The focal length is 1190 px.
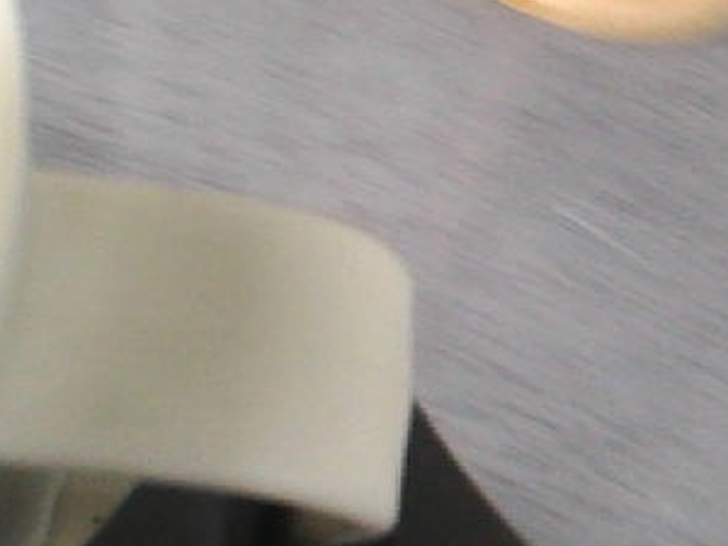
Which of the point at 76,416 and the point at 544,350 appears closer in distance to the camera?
the point at 76,416

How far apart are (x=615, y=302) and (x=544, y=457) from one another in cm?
5.1

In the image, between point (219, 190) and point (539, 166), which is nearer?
point (219, 190)

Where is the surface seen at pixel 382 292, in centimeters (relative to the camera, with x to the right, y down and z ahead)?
(0.1, 0.1, 9.3)

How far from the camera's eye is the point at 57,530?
0.109 meters

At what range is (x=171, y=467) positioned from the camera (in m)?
0.084

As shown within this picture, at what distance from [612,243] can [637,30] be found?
83 millimetres

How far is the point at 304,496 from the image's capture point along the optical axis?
0.085 metres

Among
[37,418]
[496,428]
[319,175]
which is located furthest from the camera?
[319,175]

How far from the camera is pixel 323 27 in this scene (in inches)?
13.69

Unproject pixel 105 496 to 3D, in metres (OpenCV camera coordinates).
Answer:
(-0.022, 0.019, 0.103)

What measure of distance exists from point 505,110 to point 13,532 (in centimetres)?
26.4

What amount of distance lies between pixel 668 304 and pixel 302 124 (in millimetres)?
107

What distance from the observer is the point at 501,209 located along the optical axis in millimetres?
324

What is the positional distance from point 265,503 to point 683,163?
0.922ft

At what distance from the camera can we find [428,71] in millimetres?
347

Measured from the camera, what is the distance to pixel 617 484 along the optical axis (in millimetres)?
286

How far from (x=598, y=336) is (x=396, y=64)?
0.098m

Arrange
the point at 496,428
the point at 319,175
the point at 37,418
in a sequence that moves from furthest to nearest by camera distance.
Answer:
the point at 319,175
the point at 496,428
the point at 37,418

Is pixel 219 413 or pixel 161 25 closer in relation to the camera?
pixel 219 413

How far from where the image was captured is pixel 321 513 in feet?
0.284

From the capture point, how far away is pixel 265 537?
3.56 inches

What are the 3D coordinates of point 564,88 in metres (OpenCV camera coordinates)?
(0.059, -0.055, 0.354)
